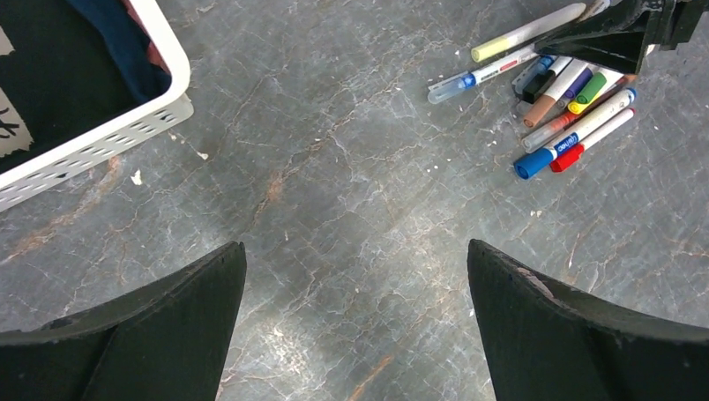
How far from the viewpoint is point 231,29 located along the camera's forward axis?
11.13 inches

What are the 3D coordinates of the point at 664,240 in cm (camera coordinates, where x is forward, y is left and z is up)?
(38.1, -31.7, -4.1)

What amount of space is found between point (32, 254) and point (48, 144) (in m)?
0.099

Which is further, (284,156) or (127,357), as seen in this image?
(284,156)

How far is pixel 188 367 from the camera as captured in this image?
99 mm

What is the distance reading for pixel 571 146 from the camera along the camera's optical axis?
13.59 inches

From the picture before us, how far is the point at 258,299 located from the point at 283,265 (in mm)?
31

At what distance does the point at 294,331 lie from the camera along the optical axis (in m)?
0.298

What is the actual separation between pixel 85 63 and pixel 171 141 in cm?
7.8

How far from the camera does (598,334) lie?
66 mm

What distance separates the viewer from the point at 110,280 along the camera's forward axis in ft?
0.880

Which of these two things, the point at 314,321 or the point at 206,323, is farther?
the point at 314,321

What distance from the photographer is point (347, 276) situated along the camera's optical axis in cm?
30.7

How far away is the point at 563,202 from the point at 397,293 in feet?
0.594

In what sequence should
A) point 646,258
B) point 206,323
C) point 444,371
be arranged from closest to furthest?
point 206,323, point 444,371, point 646,258

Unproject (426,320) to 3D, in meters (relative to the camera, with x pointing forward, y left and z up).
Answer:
(0.323, -0.061, -0.102)

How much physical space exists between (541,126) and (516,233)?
0.102 m

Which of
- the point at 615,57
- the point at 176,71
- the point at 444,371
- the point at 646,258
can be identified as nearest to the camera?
the point at 176,71

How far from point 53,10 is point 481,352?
38.4 centimetres

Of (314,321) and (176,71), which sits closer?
(176,71)

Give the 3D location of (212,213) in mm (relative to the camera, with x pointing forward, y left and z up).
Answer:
(282, 105, -10)

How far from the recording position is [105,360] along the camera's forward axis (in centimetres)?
6.8

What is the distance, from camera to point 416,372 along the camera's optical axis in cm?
32.2
